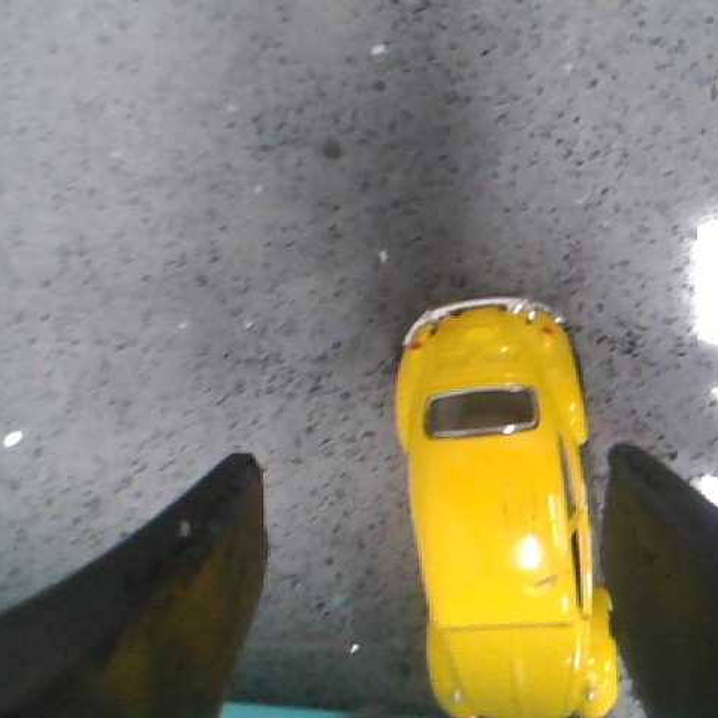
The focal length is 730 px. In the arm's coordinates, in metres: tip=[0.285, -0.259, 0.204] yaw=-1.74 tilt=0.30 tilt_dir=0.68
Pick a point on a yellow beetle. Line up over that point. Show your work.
Yellow beetle: pixel (491, 410)
Where the gripper would land: (469, 449)
Gap right in the image: about 0.004 m
Gap up in the image: about 0.008 m
Image right, in the arm's axes = (cos(yaw), sin(yaw)) = (cos(-1.74), sin(-1.74)) = (-0.168, -0.986)
Image up, in the arm's axes = (-sin(yaw), cos(yaw)) = (0.986, -0.168)
Move = gap right * image right + gap up * image up = 0.004 * (-0.168, -0.986) + 0.008 * (0.986, -0.168) = (0.007, -0.005) m
New position = tip + move = (0.285, -0.259) + (0.007, -0.005) = (0.292, -0.264) m
Distance to move = sqrt(0.007^2 + (-0.005)^2) = 0.009 m
Lined up already (within 0.02 m)? 0.009 < 0.02, so yes
